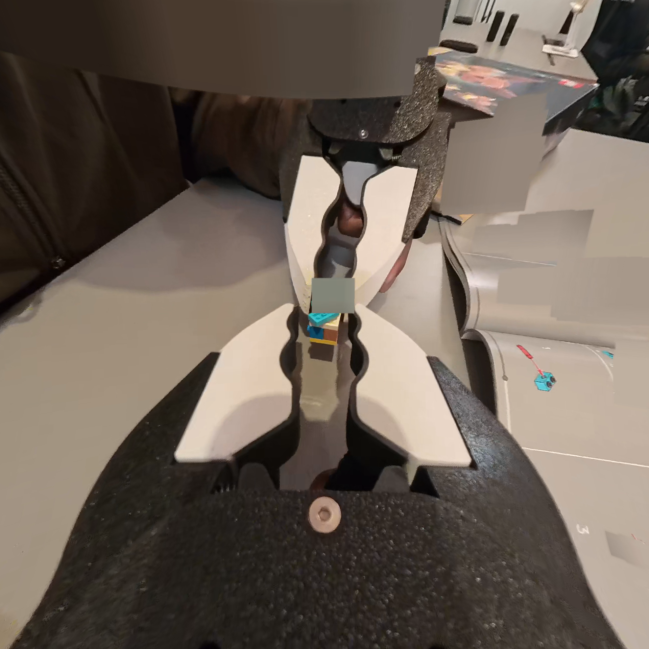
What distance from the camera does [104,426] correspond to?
16.0cm

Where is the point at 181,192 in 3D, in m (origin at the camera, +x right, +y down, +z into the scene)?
(-0.164, -0.152, 0.313)

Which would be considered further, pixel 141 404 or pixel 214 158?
pixel 214 158

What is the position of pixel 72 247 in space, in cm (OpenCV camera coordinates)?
(-21.2, -6.5, 22.9)

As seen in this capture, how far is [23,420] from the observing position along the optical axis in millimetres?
160

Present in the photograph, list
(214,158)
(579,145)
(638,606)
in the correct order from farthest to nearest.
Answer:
(579,145) > (214,158) > (638,606)

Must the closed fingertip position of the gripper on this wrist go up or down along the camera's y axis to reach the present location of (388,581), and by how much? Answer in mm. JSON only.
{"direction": "down", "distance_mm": 48}

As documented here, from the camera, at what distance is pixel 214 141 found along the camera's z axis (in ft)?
0.901

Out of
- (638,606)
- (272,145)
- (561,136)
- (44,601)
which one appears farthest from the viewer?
(561,136)

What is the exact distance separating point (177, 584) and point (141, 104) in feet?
1.066

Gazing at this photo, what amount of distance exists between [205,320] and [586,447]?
25.2cm

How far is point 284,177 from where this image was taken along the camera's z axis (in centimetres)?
16.3

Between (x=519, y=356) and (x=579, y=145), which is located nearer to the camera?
(x=519, y=356)

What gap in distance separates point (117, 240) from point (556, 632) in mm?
337

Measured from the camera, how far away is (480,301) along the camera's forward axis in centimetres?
20.4

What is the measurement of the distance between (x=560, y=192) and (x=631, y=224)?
0.085m

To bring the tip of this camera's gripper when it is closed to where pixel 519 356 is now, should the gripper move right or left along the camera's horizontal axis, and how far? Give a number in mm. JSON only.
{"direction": "right", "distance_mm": 121}

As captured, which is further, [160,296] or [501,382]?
[160,296]

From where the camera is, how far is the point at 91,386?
17.4 cm

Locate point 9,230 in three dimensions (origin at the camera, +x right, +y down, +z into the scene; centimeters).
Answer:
(-21.2, -6.3, 18.3)

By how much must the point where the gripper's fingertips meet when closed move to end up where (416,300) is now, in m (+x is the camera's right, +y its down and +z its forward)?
(0.079, -0.012, 0.088)

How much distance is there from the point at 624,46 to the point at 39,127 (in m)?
4.316

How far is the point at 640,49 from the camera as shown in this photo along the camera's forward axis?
240.5cm

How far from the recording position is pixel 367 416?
0.240ft

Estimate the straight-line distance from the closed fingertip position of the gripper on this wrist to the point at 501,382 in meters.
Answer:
0.114

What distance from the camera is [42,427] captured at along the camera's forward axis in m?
0.158
